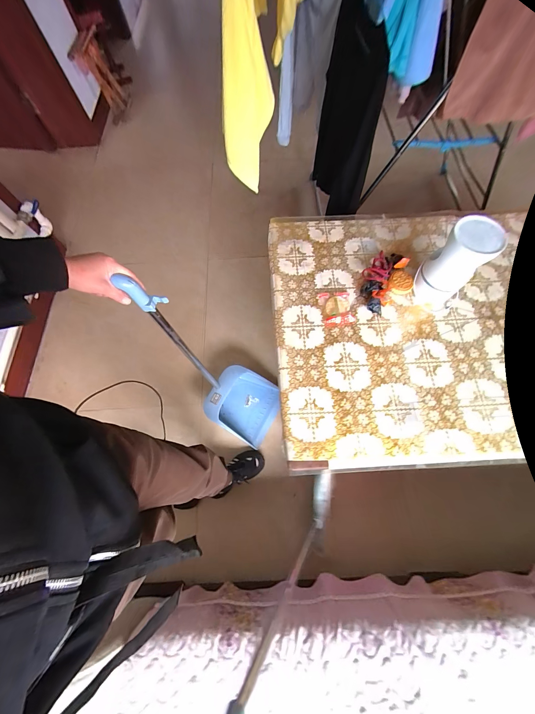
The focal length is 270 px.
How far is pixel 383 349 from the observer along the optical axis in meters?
0.749

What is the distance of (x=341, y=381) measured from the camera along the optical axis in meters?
0.719

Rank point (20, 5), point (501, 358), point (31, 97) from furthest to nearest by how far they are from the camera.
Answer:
1. point (31, 97)
2. point (20, 5)
3. point (501, 358)

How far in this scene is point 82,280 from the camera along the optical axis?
394 millimetres

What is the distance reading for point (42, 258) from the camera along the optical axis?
1.181ft

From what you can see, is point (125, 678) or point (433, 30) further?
point (433, 30)

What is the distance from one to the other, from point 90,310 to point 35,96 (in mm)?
1159

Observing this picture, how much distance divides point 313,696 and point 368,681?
0.115 metres

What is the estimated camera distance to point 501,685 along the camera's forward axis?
0.523 metres

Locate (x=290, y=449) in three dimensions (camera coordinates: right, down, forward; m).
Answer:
(0.056, 0.229, 0.661)

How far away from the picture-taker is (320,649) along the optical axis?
56.2cm

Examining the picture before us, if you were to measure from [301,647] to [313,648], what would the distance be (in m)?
0.024

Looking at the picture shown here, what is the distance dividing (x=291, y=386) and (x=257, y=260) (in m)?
0.914

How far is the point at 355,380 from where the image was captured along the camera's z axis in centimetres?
71.9

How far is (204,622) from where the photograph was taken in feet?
2.021

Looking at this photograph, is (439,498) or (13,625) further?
(439,498)

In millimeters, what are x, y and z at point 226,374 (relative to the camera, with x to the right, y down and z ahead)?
(-167, 73, 1086)

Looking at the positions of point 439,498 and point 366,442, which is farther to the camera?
point 439,498

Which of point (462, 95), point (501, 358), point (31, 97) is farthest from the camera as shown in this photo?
point (31, 97)

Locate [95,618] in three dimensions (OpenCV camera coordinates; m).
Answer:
(-0.173, 0.264, 0.268)

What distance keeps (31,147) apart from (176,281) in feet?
4.324

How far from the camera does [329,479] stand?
92.7 centimetres

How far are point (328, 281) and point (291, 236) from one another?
8.27 inches
